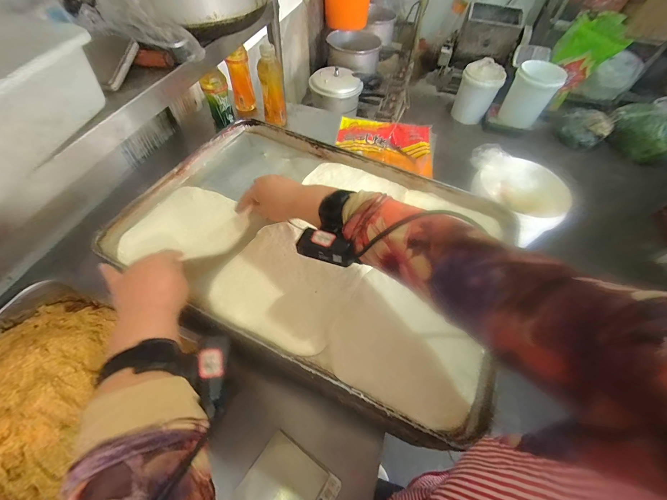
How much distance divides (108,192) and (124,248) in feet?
1.453

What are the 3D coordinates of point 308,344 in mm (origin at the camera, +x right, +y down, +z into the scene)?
(-33, 126, 381)

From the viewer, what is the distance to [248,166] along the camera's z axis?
22.80 inches

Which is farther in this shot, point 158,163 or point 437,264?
point 158,163

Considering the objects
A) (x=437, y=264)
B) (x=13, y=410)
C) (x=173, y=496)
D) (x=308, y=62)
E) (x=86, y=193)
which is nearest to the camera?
(x=173, y=496)

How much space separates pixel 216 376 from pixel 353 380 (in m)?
0.172

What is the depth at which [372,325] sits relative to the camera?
41.1cm

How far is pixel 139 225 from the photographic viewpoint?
485mm

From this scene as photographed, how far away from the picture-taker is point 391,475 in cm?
101.8

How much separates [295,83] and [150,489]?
1.860 metres

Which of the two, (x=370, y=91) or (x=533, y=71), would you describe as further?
(x=533, y=71)

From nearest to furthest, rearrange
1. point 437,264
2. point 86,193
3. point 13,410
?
point 437,264 → point 13,410 → point 86,193

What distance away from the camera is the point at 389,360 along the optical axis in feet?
1.273

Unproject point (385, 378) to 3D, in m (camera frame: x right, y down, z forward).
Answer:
(0.069, 0.168, 0.375)

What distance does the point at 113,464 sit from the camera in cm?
18.4

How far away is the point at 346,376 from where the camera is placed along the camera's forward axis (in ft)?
1.206

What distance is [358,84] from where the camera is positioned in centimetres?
154.2

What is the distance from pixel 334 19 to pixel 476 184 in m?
1.599

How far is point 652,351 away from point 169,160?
1.066 metres

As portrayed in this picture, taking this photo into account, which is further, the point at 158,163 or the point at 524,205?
the point at 524,205

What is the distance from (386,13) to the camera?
1.919 metres

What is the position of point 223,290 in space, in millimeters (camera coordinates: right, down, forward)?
(-160, 59, 421)

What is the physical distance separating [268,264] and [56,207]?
0.615m
